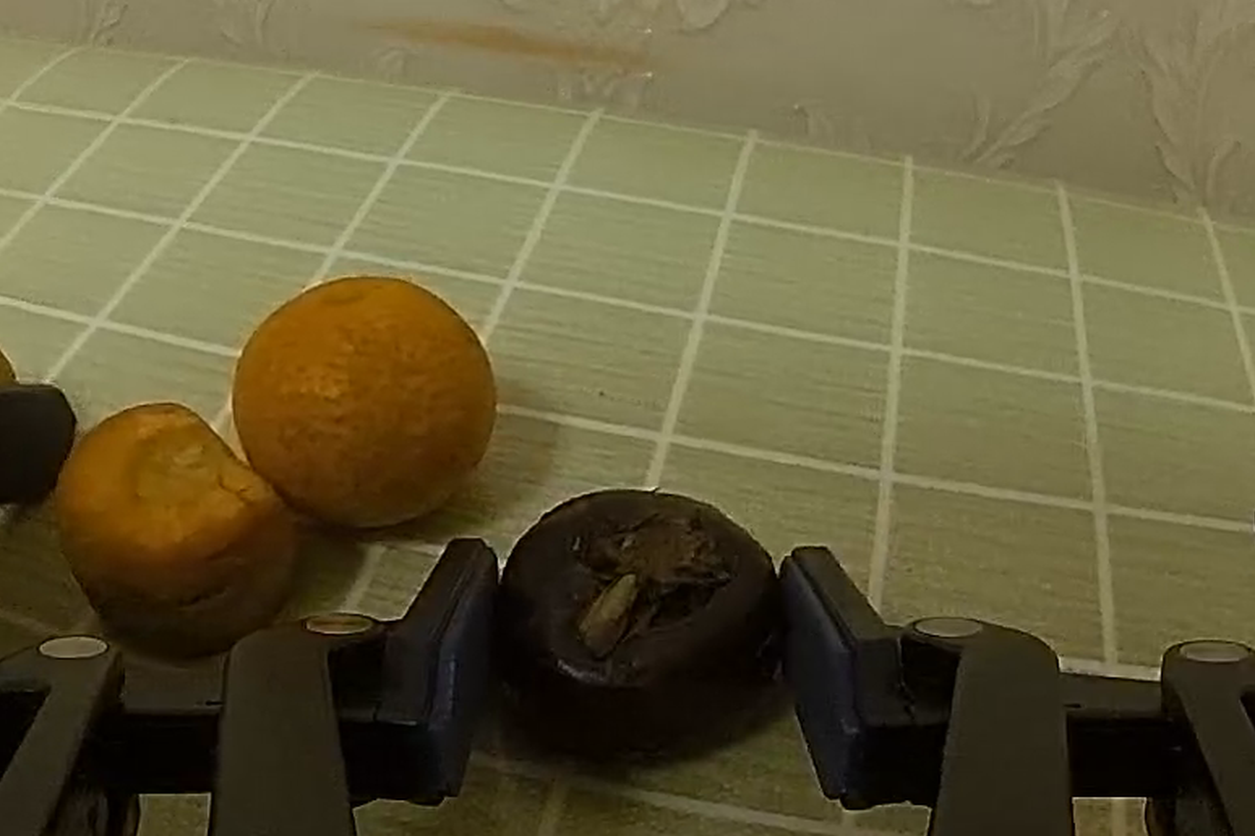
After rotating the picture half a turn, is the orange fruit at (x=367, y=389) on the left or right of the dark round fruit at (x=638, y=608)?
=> Right
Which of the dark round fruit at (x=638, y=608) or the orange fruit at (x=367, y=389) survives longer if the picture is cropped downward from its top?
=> The dark round fruit
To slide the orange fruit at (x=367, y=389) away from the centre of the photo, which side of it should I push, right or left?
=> Right
